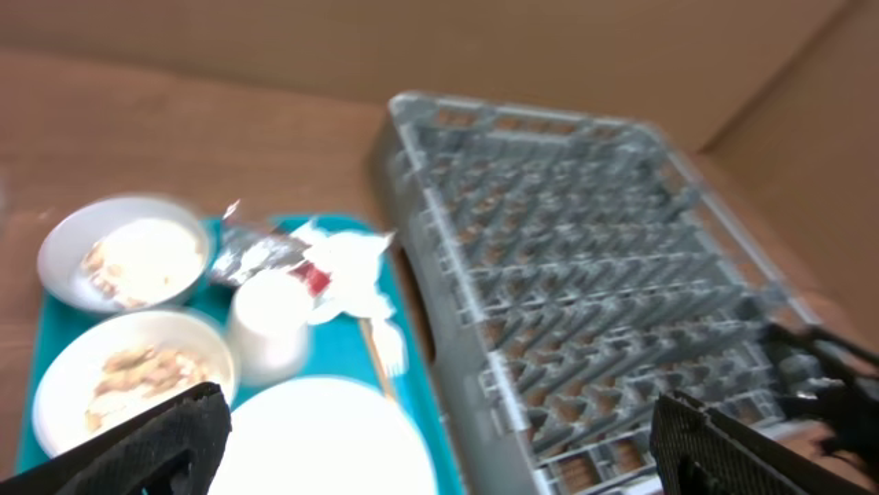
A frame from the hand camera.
How far is it, along the gripper's heading, from the fingertips to the white bowl located at <181, 330> (centimeters)? No need to be exact. Format: JSON
Answer:
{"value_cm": 22}
Side of the white bowl located at <181, 330> with respect to the end effector: left or right? Format: JSON
Answer:
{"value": "left"}
